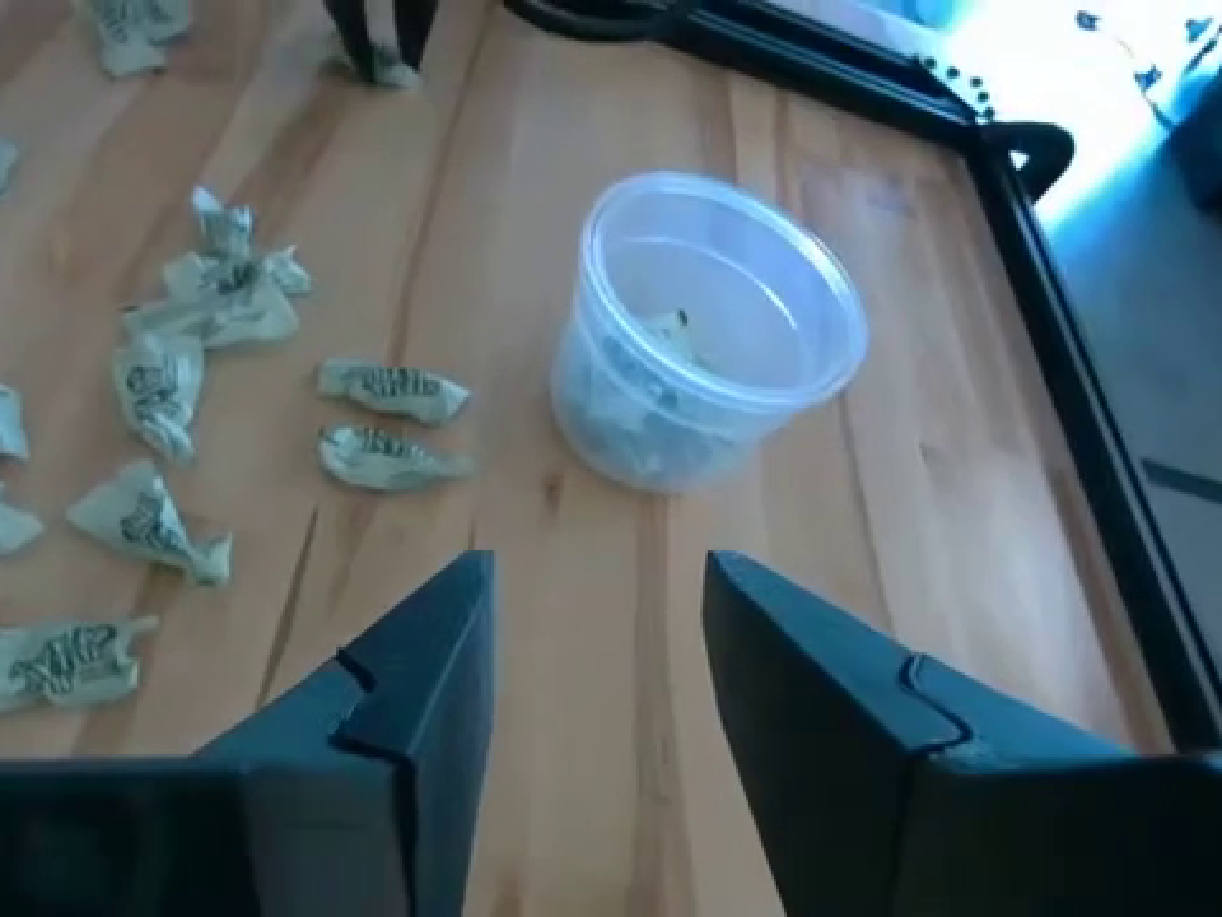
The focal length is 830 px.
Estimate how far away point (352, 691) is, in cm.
6.8
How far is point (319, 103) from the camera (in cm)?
40.4
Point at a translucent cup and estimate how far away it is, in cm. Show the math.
Pixel: (716, 329)
Edges: (681, 486), (745, 195)
Size in the image = √((745 - 681)² + (486 - 195)²) = 298 px
Actual size ≈ 11.4 cm
Depth = focal length · actual size / size in the image = 830 · 11.4 / 298 = 31.8 cm
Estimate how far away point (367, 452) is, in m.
0.292
